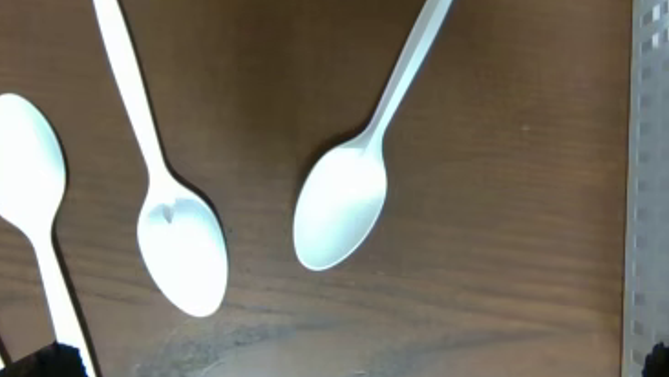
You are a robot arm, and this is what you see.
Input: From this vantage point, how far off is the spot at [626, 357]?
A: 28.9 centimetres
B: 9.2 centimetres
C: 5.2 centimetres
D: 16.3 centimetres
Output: A
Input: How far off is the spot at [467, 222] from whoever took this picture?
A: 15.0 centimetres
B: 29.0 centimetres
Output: B
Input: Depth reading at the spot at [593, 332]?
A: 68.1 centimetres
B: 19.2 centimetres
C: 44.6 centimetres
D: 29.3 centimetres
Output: D
